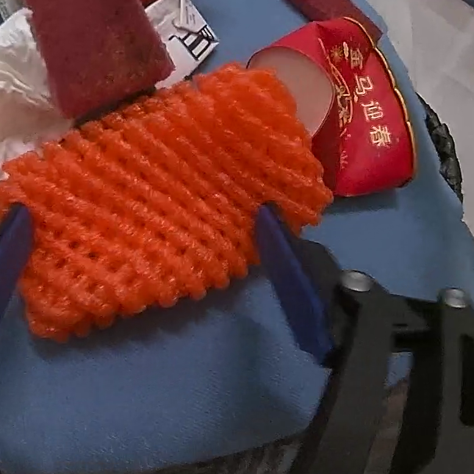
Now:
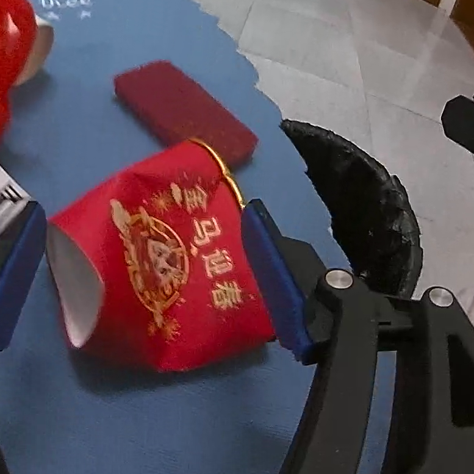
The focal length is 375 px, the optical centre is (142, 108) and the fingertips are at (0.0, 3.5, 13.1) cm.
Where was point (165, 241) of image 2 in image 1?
[338, 86]
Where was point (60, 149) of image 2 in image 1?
[232, 10]
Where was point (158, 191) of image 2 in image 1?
[335, 45]
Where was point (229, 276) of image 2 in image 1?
[381, 121]
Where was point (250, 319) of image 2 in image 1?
[395, 159]
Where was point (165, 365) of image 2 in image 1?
[339, 185]
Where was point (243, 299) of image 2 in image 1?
[392, 141]
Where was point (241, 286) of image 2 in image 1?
[390, 131]
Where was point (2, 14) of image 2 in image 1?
out of view
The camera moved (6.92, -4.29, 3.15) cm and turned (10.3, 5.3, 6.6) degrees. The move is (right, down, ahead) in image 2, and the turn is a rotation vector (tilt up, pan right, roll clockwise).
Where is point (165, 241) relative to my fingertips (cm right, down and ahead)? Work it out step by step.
Match in image 1: (338, 86)
Lens distortion: too large to triangulate
Estimated depth ~ 13.3 cm
Right of the camera ~ 0.8 cm
Down from the camera ~ 5.0 cm
From the fingertips = (right, down, depth) - fingertips = (0.8, 5.0, 13.3) - (0.0, 3.5, 13.1) = (0.8, 1.5, 0.2) cm
Would the fingertips close on that exact spot? maybe
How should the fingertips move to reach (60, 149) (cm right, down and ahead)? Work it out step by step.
Match in image 1: (232, 10)
Lens distortion: small
Without the rotation = (232, 10) rotated by (-10.3, -5.3, -6.6) degrees = (186, 73)
Disparity in x = 186 - 60 = 126 px
Pixels from centre = 186 - 142 = 44 px
Depth = (focal length * move right - pixels from centre * move ahead) / disparity = (375 * 6.92 - 44 * 3.15) / 126 = (2595 - 138.6) / 126 = 2456.4 / 126 = 19.5 cm
Right of the camera = (x - centre x) * depth / focal length = (60 - 142) * 19.5 / 375 = -4.3 cm
Down from the camera = (y - centre y) * depth / focal length = (149 - 108) * 19.5 / 375 = 2.1 cm
From the fingertips = (right, down, depth) - fingertips = (-4.3, 2.1, 19.5) - (0.0, 3.5, 13.1) = (-4.3, -1.4, 6.4) cm
Would the fingertips close on that exact spot? no
